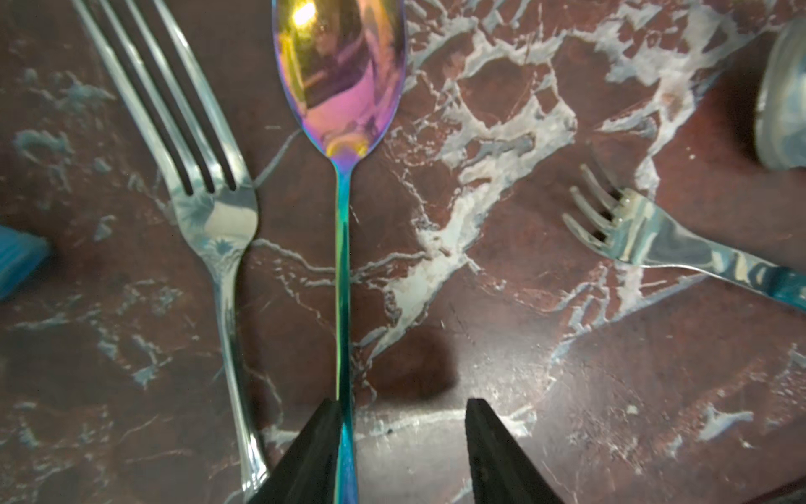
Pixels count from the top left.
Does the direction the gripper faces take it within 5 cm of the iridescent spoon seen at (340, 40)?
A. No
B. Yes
A
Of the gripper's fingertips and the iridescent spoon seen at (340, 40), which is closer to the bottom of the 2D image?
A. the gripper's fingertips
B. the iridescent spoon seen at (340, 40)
A
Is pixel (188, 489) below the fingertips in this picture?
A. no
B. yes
B
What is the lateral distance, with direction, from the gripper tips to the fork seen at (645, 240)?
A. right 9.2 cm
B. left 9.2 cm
A
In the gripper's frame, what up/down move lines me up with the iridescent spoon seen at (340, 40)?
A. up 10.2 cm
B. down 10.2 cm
A
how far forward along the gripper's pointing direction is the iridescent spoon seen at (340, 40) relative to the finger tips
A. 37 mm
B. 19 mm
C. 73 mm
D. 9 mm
A
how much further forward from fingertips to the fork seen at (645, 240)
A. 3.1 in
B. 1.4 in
B
